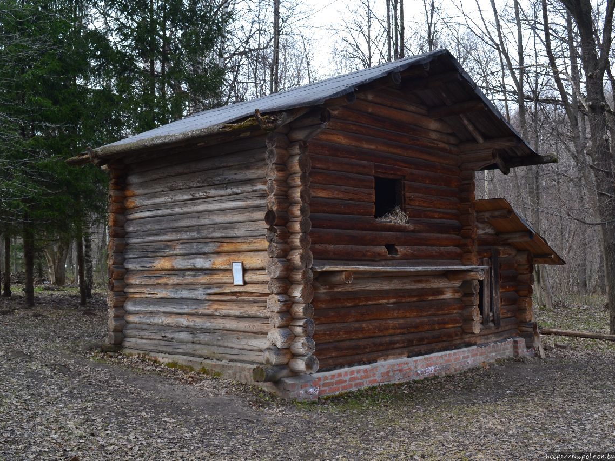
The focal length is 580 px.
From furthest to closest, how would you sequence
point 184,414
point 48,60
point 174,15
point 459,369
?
point 174,15, point 48,60, point 459,369, point 184,414

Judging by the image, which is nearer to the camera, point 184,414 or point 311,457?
point 311,457

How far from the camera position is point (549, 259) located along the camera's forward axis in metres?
14.2

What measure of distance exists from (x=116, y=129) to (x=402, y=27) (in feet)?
46.0

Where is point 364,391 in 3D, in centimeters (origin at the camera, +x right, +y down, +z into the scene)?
(95, 267, 960)

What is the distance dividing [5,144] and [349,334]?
11.0 m

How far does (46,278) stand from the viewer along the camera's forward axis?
33416 millimetres

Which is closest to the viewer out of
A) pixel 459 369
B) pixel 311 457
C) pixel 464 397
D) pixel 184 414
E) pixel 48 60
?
pixel 311 457

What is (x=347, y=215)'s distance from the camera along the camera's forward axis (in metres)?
9.84

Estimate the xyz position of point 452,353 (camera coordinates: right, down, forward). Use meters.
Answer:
(2.91, 2.47, 11.68)

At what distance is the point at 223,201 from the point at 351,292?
266 centimetres

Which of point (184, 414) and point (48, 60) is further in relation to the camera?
point (48, 60)

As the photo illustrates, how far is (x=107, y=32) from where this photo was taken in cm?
1889

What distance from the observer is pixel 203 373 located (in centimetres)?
994

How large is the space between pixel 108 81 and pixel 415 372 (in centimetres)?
1380

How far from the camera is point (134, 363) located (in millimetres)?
10906

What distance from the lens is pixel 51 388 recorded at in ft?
28.5

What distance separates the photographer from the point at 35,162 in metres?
15.4

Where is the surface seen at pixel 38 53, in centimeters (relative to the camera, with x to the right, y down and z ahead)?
(-758, -500, 1629)

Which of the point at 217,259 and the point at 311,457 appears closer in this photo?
the point at 311,457

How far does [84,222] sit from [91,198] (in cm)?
78

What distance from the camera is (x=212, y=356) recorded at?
394 inches

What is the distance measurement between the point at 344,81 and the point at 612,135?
1062cm
